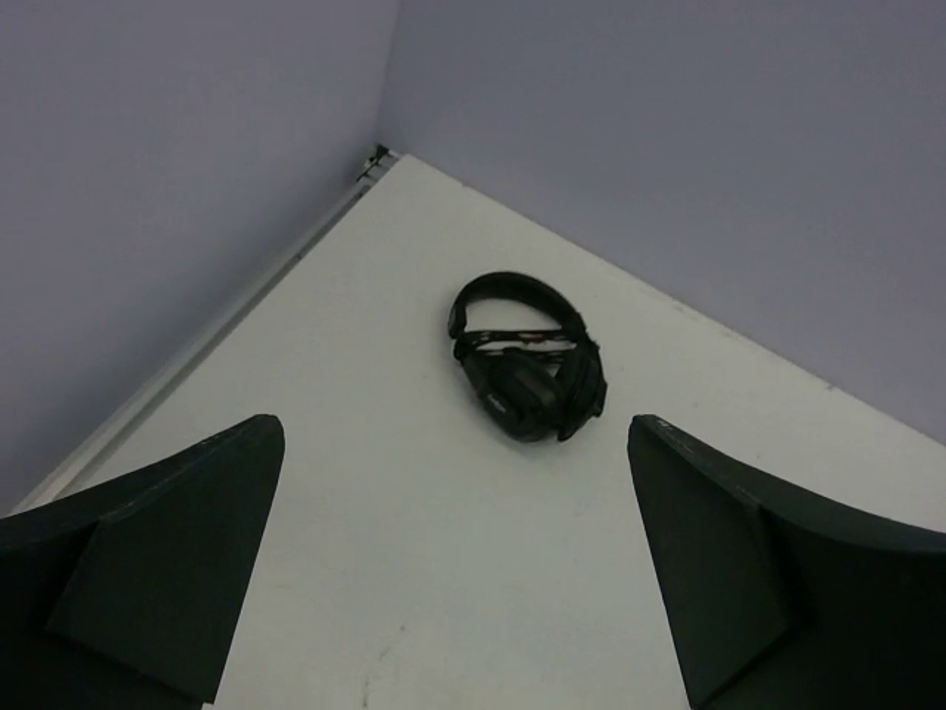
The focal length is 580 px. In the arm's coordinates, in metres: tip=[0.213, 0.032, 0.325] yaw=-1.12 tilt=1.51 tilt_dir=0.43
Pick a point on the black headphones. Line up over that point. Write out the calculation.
Black headphones: at (534, 403)
Going straight down, the gripper lands at: (339, 652)
Error right in the image ≈ 0.141 m
Error up in the image ≈ 0.203 m
Image right, in the arm's axes = (cos(yaw), sin(yaw)) = (cos(-1.12), sin(-1.12)) = (0.436, -0.900)
Image up, in the arm's axes = (-sin(yaw), cos(yaw)) = (0.900, 0.436)
Move = error right * image right + error up * image up = 0.141 * (0.436, -0.900) + 0.203 * (0.900, 0.436) = (0.244, -0.038) m
New position = tip + move = (0.213, 0.032) + (0.244, -0.038) = (0.457, -0.006) m
Length of the move = sqrt(0.244^2 + (-0.038)^2) = 0.247 m
Lined up to begin with (within 0.02 m)? 0.247 >= 0.02, so no
